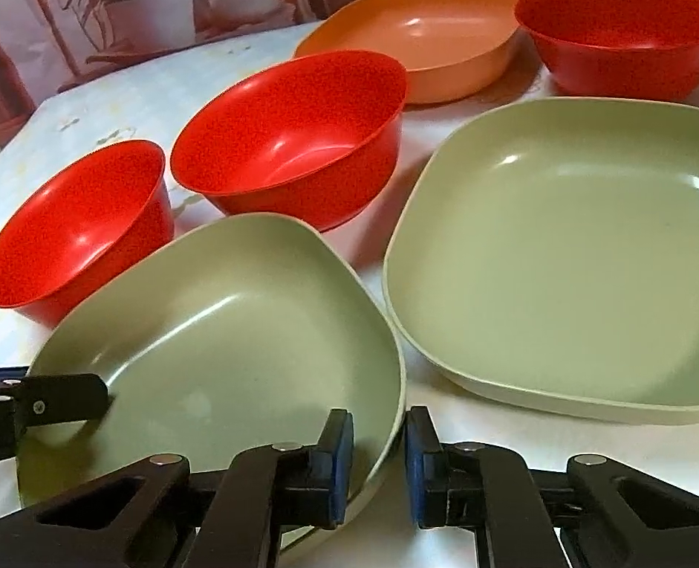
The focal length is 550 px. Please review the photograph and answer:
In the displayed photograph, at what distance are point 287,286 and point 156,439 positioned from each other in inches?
2.77

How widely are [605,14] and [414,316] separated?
0.243m

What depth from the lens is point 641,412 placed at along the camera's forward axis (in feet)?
0.439

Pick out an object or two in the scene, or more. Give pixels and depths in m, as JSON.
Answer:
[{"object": "green plate", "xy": [605, 254], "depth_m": 0.193}]

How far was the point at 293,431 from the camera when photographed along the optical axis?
0.161 meters

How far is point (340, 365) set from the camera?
171 millimetres

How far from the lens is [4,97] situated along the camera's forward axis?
804 millimetres

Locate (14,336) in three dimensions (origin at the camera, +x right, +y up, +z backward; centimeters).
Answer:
(-20.6, -3.1, -29.6)

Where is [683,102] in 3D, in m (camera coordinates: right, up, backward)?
(0.183, 0.102, -0.255)

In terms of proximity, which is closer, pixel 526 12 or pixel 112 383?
pixel 112 383

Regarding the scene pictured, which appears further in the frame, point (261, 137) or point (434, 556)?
point (261, 137)

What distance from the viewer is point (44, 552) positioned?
0.186 ft

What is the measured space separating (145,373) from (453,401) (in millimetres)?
109

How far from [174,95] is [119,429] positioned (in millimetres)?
363

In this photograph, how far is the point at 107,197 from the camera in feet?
1.001

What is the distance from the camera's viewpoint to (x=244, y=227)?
199 mm

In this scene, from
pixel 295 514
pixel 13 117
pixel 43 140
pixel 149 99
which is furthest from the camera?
pixel 13 117

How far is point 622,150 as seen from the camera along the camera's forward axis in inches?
8.46
